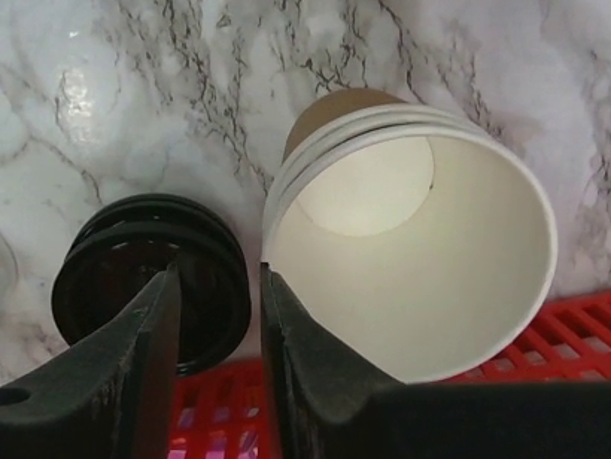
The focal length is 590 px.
(1) Estimate how far from the lens the spot at pixel (81, 63) is. Roughly is fine. Tell me briefly.
Solution: Roughly 26 centimeters from the viewpoint.
(2) How far off is the spot at pixel (289, 58) from whoever took this picture? Roughly is fine. Tell me briefly.
Solution: Looks like 27 centimeters.
(3) How far away from the viewer does the spot at pixel (187, 315) sit? Roughly is fine. Tell me briefly.
Solution: Approximately 29 centimeters.
(4) What distance is there between the spot at pixel (289, 58) and the spot at pixel (81, 63)? Roughly is fine. Tell me briefly.
Solution: Just about 10 centimeters.
(5) From the viewpoint of this shot, is the spot at pixel (581, 361) under 20 centimeters away? True or false?
Solution: false
(6) Determine whether the spot at pixel (450, 81) is positioned at a distance of less than 10 centimeters from the camera. True or false?
Solution: false
(7) depth from camera for the spot at pixel (12, 66)
Roughly is fine. Answer in a sentence.
Solution: It's roughly 26 centimeters from the lens.
(8) what depth is the spot at pixel (309, 109) at
Roughly is fine. Answer in a sentence.
Solution: The spot at pixel (309, 109) sits about 27 centimeters away.
